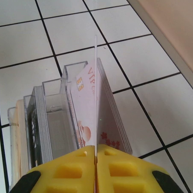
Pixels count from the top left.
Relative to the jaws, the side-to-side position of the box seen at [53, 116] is 39 millimetres to the left.
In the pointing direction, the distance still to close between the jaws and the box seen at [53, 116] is 66 millimetres.
